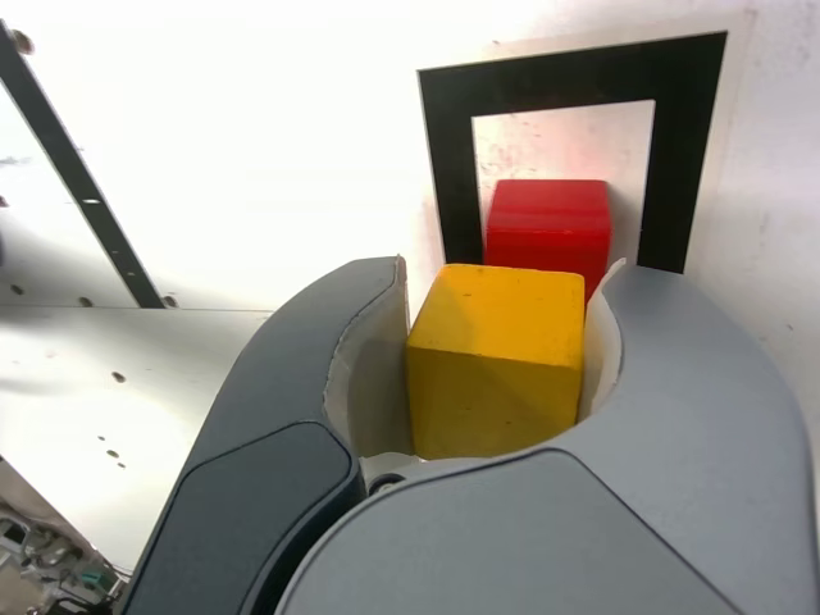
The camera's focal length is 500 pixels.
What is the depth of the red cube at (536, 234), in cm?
15.6
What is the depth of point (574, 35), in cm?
15.9
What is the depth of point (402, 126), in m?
0.191
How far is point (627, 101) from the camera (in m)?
0.168
